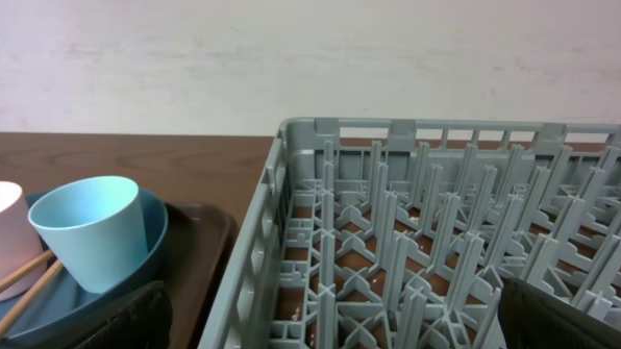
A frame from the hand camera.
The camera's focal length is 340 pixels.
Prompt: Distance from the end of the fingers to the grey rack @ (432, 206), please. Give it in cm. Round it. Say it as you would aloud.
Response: twenty-nine centimetres

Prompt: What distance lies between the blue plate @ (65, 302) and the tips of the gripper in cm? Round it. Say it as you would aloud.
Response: thirty centimetres

